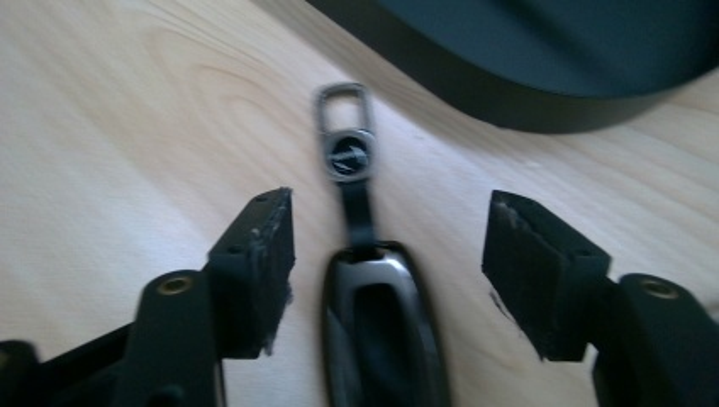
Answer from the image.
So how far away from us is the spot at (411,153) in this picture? 146 mm.
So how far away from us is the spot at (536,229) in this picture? 80 mm.
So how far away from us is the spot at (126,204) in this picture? 145 mm.
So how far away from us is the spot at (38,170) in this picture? 150 mm.
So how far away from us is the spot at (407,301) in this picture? 119 mm.
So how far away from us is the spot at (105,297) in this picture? 137 mm.
